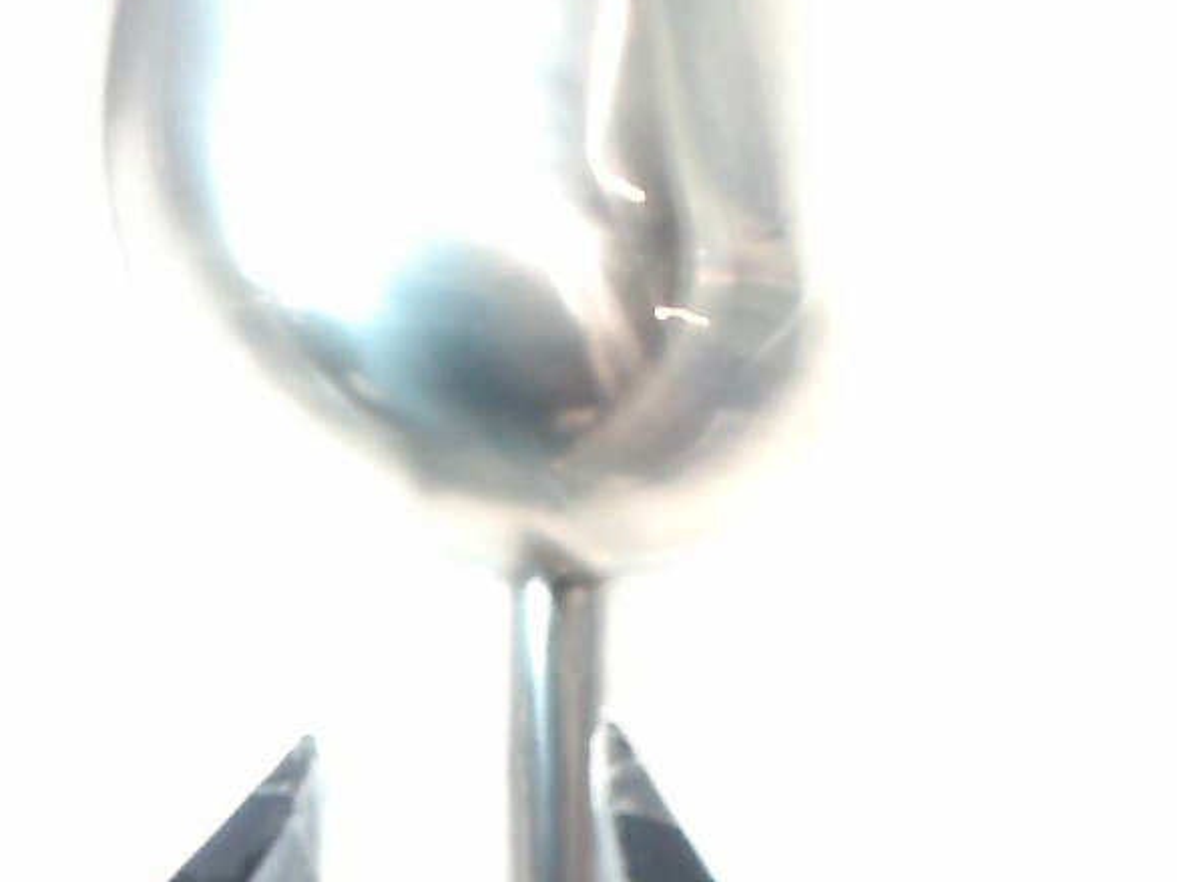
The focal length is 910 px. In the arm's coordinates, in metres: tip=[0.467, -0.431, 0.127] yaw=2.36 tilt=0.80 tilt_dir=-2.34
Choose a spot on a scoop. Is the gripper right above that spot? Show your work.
Scoop: pixel (456, 167)
Where the gripper would land: (502, 728)
Error right in the image ≈ -0.014 m
Error up in the image ≈ 0.113 m
Image right, in the arm's axes = (cos(yaw), sin(yaw)) = (cos(2.36), sin(2.36)) = (-0.710, 0.704)
Image up, in the arm's axes = (-sin(yaw), cos(yaw)) = (-0.704, -0.710)
Move = error right * image right + error up * image up = -0.014 * (-0.710, 0.704) + 0.113 * (-0.704, -0.710) = (-0.070, -0.090) m
Goal = tip + move = (0.467, -0.431) + (-0.070, -0.090) = (0.397, -0.521) m
Distance to move = sqrt((-0.070)^2 + (-0.090)^2) = 0.114 m
Lined up (within 0.02 m)? 0.114 >= 0.02, so no
